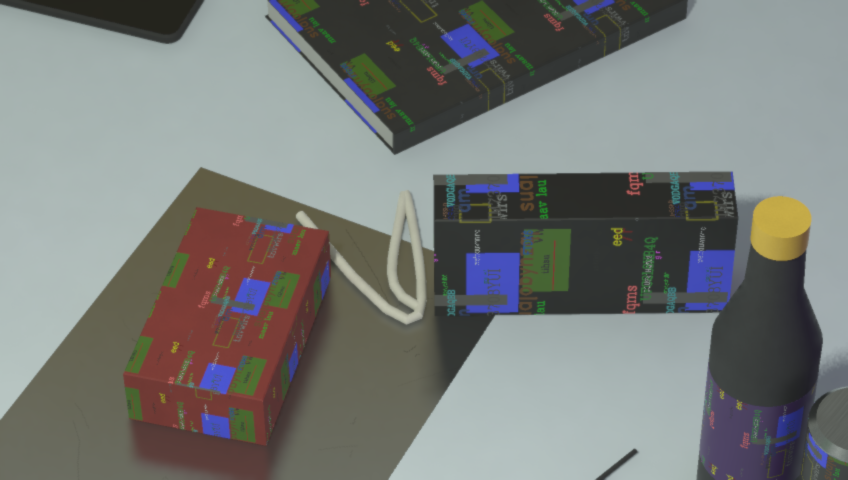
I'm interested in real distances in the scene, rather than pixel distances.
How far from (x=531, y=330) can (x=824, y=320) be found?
179 mm

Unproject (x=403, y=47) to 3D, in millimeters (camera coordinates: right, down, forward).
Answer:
(-14, -128, 1802)

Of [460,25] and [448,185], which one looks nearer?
[448,185]

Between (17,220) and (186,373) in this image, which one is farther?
(17,220)

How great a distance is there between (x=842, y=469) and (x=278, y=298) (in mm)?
373

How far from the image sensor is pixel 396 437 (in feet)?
5.234

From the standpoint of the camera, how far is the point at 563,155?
1.758 meters

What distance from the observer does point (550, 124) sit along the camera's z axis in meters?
1.778

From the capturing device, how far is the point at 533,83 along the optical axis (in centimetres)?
179.6

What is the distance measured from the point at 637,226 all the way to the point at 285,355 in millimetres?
221

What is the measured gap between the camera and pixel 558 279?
1.638 m

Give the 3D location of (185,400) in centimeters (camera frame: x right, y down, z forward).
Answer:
(-13.9, 9.3, 157.9)

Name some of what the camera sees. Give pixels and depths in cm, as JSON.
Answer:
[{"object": "bottle", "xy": [763, 357], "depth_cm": 143.8}]

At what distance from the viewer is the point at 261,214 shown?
1.723 meters

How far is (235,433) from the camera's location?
1590mm

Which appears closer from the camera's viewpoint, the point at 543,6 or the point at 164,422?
the point at 164,422

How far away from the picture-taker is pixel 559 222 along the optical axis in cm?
160.2

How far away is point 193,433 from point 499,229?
0.217m
